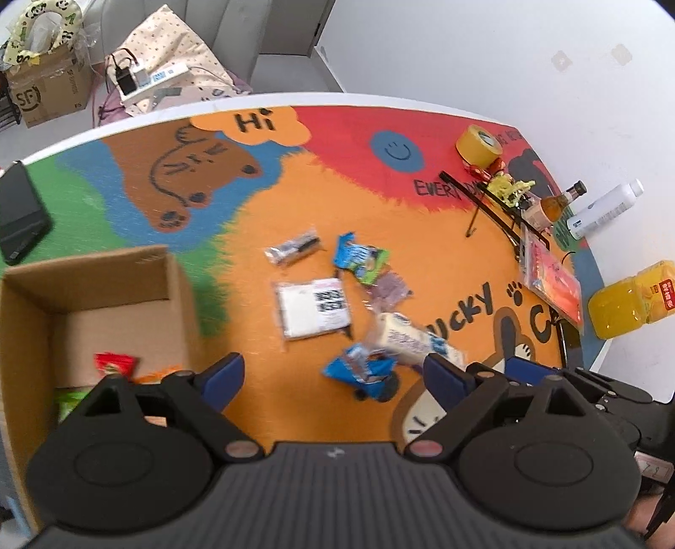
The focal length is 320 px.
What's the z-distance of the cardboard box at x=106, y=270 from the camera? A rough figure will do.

About 7 in.

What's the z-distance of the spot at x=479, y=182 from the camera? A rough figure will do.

About 19 in.

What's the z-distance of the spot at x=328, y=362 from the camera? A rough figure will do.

About 12 in.

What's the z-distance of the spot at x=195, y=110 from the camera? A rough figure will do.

About 15 in.

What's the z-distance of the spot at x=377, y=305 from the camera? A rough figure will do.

About 13 in.

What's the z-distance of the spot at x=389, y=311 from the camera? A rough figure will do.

About 13 in.

